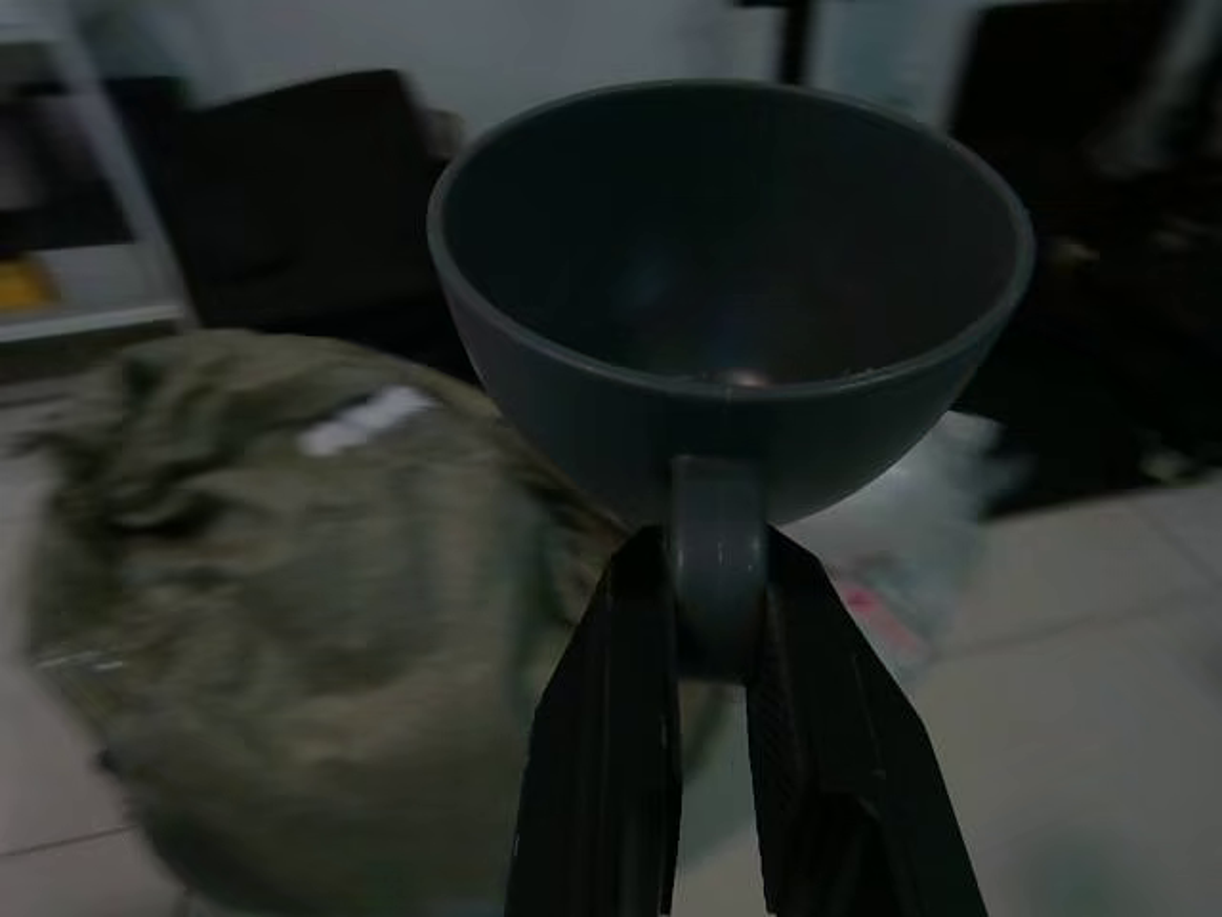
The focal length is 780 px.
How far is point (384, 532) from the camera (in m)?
0.551
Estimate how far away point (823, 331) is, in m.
0.177
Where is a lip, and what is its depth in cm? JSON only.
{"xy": [978, 329], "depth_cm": 10.6}
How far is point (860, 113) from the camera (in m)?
0.151
